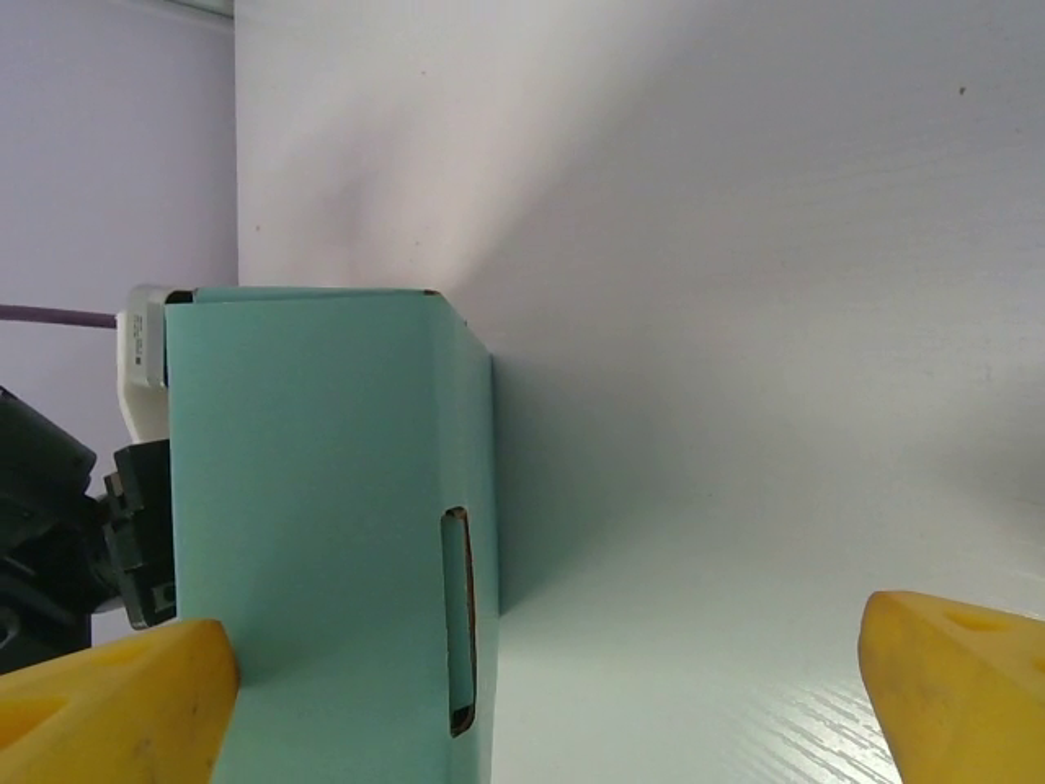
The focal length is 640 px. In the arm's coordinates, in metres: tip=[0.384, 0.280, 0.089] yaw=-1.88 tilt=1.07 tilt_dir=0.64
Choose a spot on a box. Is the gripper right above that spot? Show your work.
Box: pixel (302, 489)
Where the gripper would land: (813, 574)
Gap right in the image ~ -0.022 m
Gap up in the image ~ 0.021 m
Image right, in the arm's axes = (cos(yaw), sin(yaw)) = (cos(-1.88), sin(-1.88)) = (-0.304, -0.953)
Image up, in the arm's axes = (-sin(yaw), cos(yaw)) = (0.953, -0.304)
Move = gap right * image right + gap up * image up = -0.022 * (-0.304, -0.953) + 0.021 * (0.953, -0.304) = (0.027, 0.015) m
Goal = tip + move = (0.384, 0.280) + (0.027, 0.015) = (0.411, 0.295) m
Length of the move = sqrt(0.027**2 + 0.015**2) = 0.031 m
Lined up (within 0.02 m)? 0.031 >= 0.02, so no
